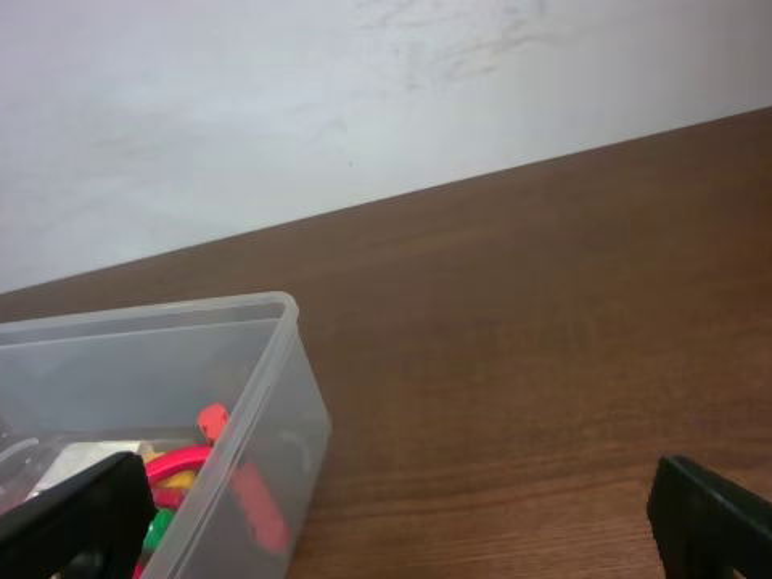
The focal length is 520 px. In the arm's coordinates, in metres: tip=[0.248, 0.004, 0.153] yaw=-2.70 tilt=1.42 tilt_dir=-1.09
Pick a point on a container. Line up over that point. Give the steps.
Container: pixel (7, 391)
Spot straight below the gripper: below the image
Error right in the image ≈ -0.333 m
Error up in the image ≈ 0.218 m
Image right, in the arm's axes = (cos(yaw), sin(yaw)) = (cos(-2.70), sin(-2.70)) = (-0.904, -0.427)
Image up, in the arm's axes = (-sin(yaw), cos(yaw)) = (0.427, -0.904)
Move = error right × image right + error up × image up = -0.333 × (-0.904, -0.427) + 0.218 × (0.427, -0.904) = (0.394, -0.055) m
Target = tip + move = (0.248, 0.004) + (0.394, -0.055) = (0.642, -0.051) m
Distance to move = √(0.394² + (-0.055)²) = 0.398 m
Lined up to begin with (within 0.02 m)? 0.398 ≥ 0.02, so no
